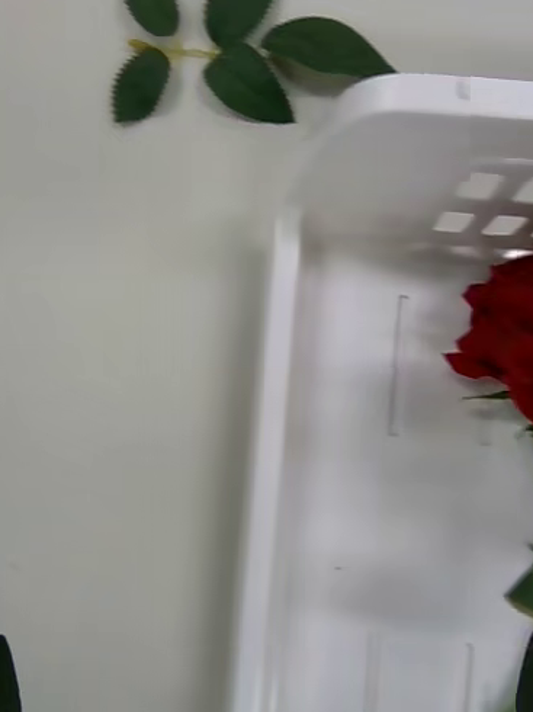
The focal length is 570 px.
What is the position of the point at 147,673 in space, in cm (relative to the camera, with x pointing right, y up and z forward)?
(-6.5, -17.4, 30.4)

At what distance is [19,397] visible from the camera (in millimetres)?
318

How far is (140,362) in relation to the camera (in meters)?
0.316

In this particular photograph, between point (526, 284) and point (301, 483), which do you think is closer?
point (526, 284)

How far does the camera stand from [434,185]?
0.246 metres

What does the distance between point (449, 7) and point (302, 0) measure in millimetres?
82

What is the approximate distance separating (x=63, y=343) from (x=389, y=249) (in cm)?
18.7

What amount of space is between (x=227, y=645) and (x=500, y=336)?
21.3 cm

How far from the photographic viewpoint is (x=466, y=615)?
291 mm

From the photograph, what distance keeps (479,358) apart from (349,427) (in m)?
0.074

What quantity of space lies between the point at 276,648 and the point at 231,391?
13.7 centimetres

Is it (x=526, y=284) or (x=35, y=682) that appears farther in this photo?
(x=35, y=682)

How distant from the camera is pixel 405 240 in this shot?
0.302 m

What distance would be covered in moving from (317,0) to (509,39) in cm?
10.9

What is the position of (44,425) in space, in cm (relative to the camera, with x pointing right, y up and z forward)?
(-12.5, -3.9, 31.6)

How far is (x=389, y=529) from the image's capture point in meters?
0.296

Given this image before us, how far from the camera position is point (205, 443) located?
31.2cm

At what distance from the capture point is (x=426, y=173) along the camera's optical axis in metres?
0.237

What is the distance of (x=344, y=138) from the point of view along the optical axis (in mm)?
217

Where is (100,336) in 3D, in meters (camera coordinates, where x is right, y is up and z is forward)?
(-0.093, 0.011, 0.318)
